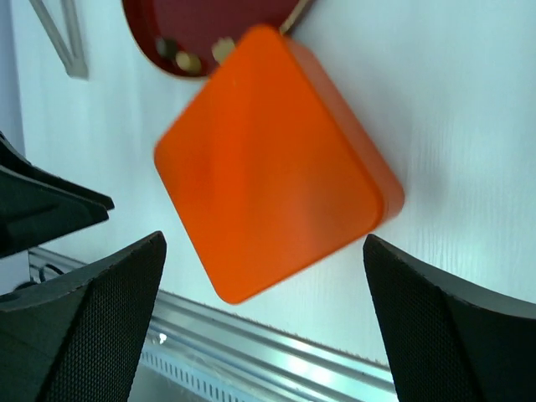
<question>Along the direction of approach, how far does the red tray at 196,23 lie ahead of the tips, in cm? Just the number.</question>
<answer>31.0</answer>
<question>By how much, and which way, is the orange lid at 276,179 off to the side of the gripper, in cm? Just the number. Positive means right.</question>
<answer>0.8</answer>
<question>how far forward along the gripper's pointing direction is the orange lid at 276,179 relative to the finger tips
Use cm. Just the number.</question>
<answer>9.6</answer>
<question>Gripper aimed at the red tray at 196,23, within 4 cm? (yes/no)</question>
<answer>no</answer>
